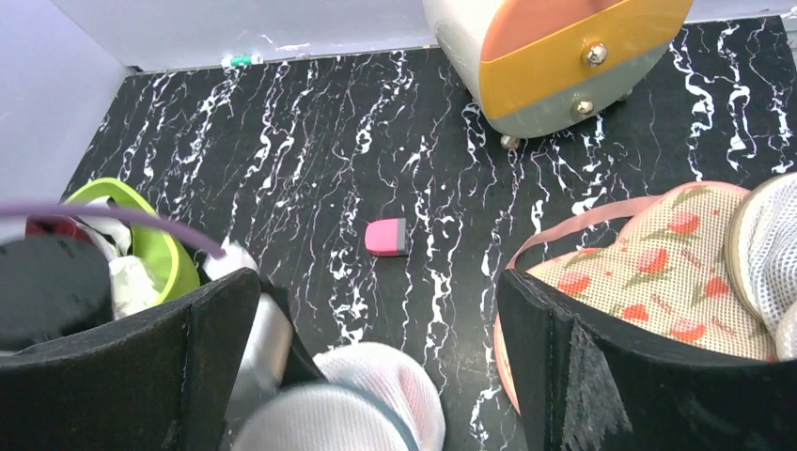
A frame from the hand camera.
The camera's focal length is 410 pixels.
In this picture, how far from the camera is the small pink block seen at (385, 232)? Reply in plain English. Relative to the camera, the small pink block seen at (385, 232) sits at a depth of 50.2 cm.
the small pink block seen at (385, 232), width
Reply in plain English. The estimated width of the small pink block seen at (385, 232) is 5.4 cm.
